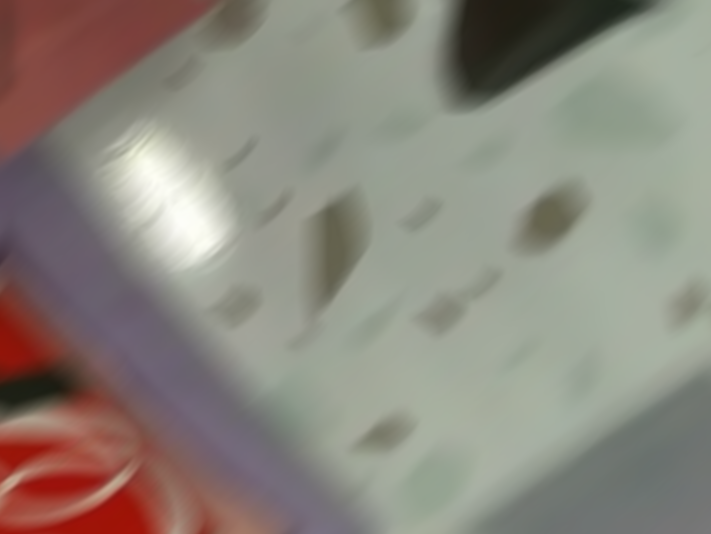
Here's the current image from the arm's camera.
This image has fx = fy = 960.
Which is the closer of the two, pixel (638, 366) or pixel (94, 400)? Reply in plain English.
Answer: Looking at pixel (638, 366) and pixel (94, 400), the camera sits closer to pixel (94, 400).
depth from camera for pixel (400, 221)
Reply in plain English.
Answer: The z-distance from the camera to pixel (400, 221) is 10.7 inches.
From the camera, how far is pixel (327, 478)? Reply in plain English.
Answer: Pixel (327, 478) lies at roughly 11.1 inches from the camera.
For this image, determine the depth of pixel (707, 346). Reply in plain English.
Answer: Along the camera's viewing axis, pixel (707, 346) is 11.7 inches out.
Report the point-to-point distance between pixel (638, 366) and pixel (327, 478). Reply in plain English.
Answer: Taking depth into account, pixel (638, 366) and pixel (327, 478) are 3.8 inches apart.
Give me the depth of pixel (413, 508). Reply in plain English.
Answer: From the viewpoint of this photo, pixel (413, 508) is 11.4 inches away.
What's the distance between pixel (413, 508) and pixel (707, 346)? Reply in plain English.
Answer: The segment joining pixel (413, 508) and pixel (707, 346) has a length of 3.8 inches.
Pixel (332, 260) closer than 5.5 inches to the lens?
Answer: No.
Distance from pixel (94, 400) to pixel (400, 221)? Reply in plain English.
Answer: As the crow flies, pixel (400, 221) to pixel (94, 400) is 4.1 inches.
